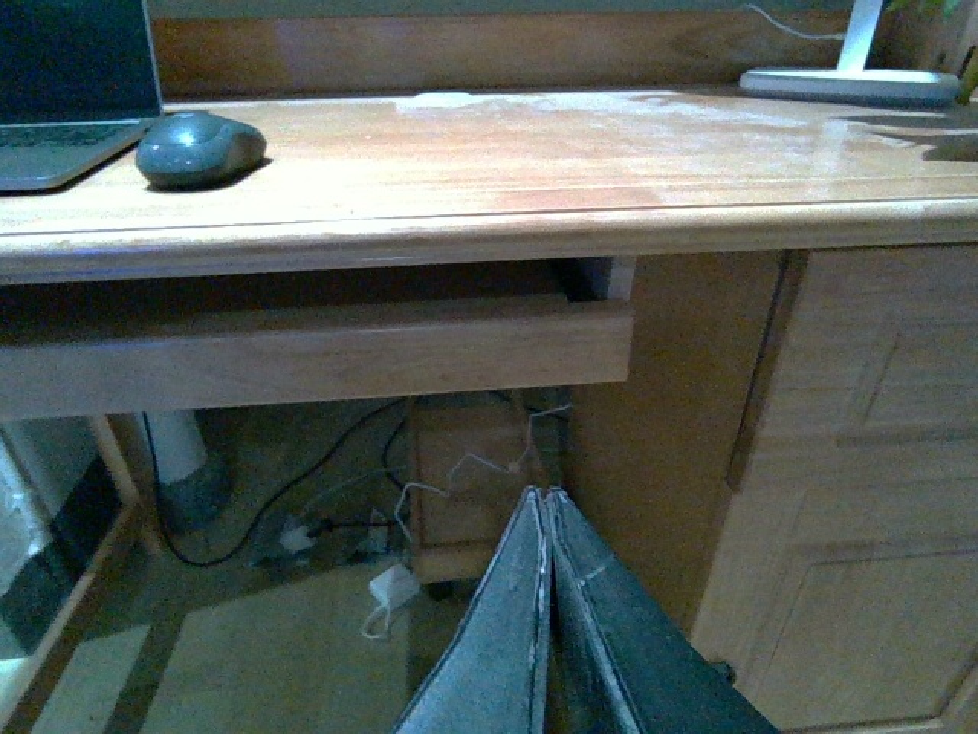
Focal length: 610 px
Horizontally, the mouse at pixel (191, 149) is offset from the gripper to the left.
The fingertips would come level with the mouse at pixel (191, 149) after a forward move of 31 cm.
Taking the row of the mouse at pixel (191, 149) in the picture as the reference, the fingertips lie below it.
